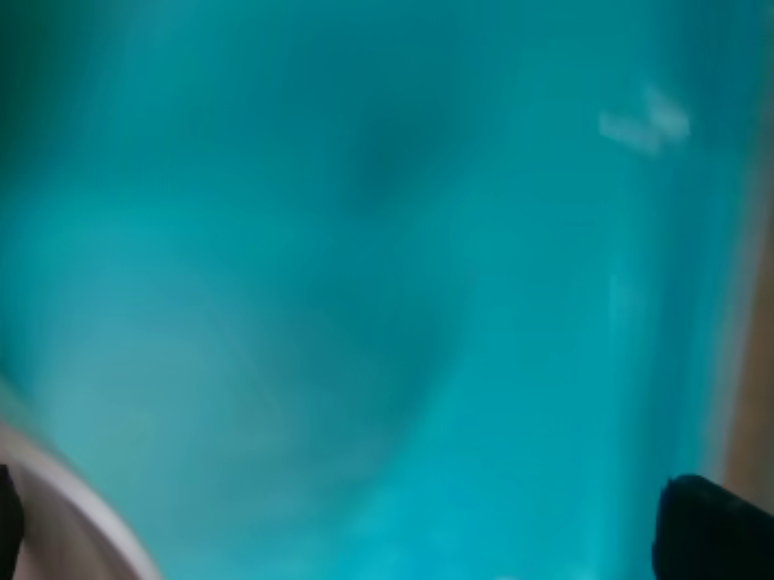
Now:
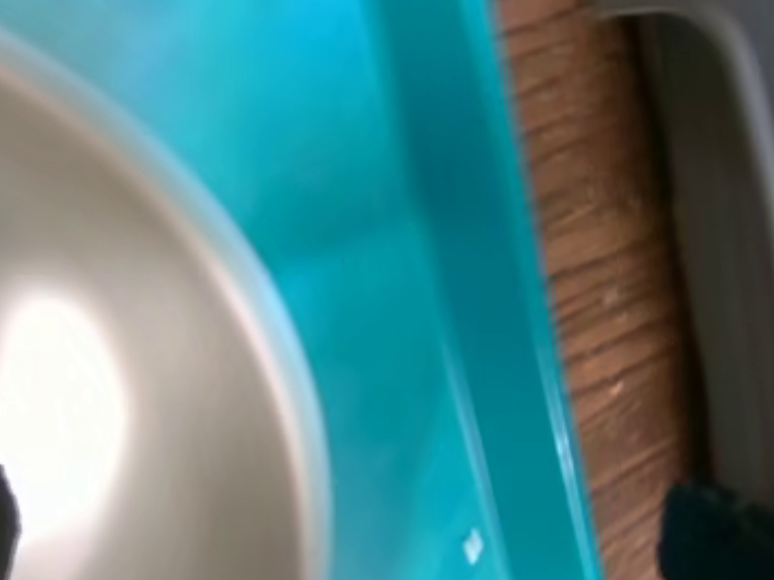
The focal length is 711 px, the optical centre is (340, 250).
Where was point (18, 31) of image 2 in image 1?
out of view
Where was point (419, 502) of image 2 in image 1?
[594, 69]
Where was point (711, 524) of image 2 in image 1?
on the gripper
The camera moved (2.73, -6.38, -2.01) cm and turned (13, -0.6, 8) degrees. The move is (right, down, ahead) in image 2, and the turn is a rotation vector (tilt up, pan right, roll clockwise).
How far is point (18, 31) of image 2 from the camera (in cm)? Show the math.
In image 1: out of view, so can't triangulate
Estimated depth ≈ 10.4 cm
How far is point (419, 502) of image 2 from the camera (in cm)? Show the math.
In image 1: (594, 69)
Lens distortion: small
With the camera's turn undone = (594, 69) rotated by (-13, 0.6, -8) degrees = (577, 201)
Parallax in y = 201 − 502 = -301 px
Pixels from centre = 201 − 250 = -49 px
Depth = (focal length × move down − pixels from centre × move ahead) ÷ parallax = (711 × (-6.38) − (-49) × (-2.01)) ÷ (-301) = (-4536.18 − 98.49) ÷ (-301) = -4634.67 ÷ (-301) = 15.4 cm
